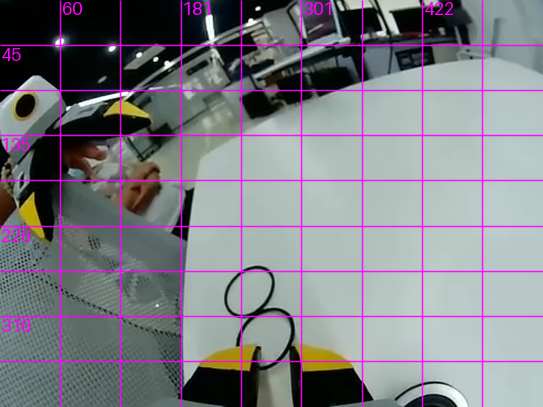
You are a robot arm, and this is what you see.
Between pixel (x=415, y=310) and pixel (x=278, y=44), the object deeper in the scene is pixel (x=278, y=44).
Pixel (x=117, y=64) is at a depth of 309 cm.
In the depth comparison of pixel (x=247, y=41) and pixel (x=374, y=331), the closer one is pixel (x=374, y=331).
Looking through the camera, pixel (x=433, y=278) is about 11 cm away.
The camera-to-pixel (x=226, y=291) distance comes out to 17 cm.
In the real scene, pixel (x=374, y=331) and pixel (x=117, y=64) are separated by 501 cm, point to point.
